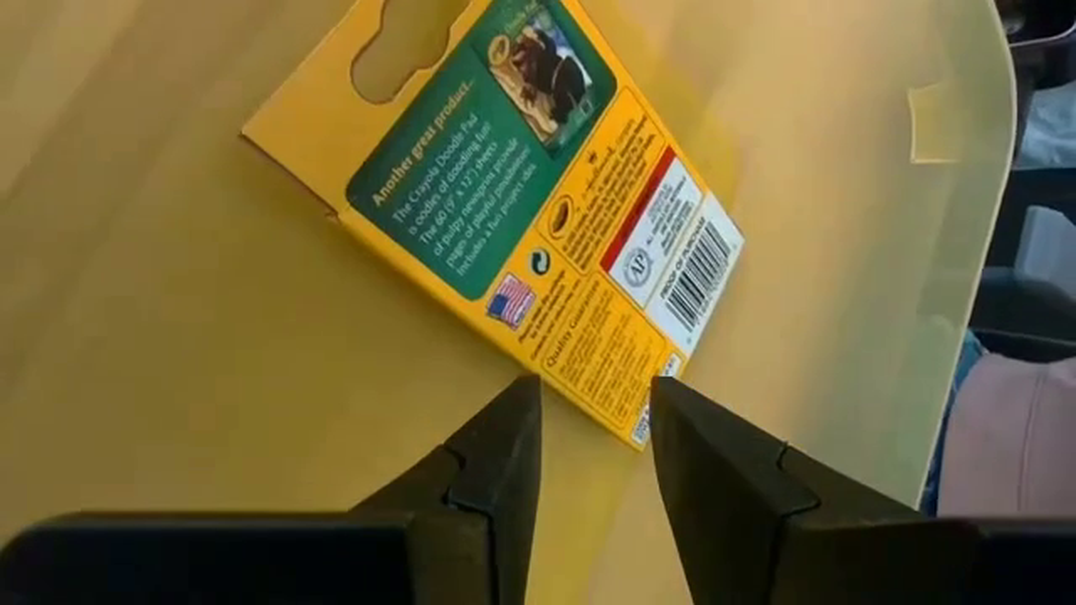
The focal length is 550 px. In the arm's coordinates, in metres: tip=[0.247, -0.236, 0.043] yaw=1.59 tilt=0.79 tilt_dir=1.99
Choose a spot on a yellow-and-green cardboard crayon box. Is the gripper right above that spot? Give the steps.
Yellow-and-green cardboard crayon box: pixel (506, 202)
Spot straight below the gripper: (491, 377)
Error right in the picture: about -0.005 m (as if seen from straight overhead; perspective puts the point's pixel right of the landing spot)
Error up in the picture: about 0.041 m
Picture right, in the arm's axes = (cos(yaw), sin(yaw)) = (cos(1.59), sin(1.59)) = (-0.019, 1.000)
Picture up, in the arm's axes = (-sin(yaw), cos(yaw)) = (-1.000, -0.019)
Move = error right * picture right + error up * picture up = -0.005 * (-0.019, 1.000) + 0.041 * (-1.000, -0.019) = (-0.041, -0.006) m
Target = tip + move = (0.247, -0.236) + (-0.041, -0.006) = (0.206, -0.242) m
Distance to move = sqrt((-0.041)^2 + (-0.006)^2) = 0.041 m
Lined up (within 0.02 m)? 0.041 >= 0.02, so no
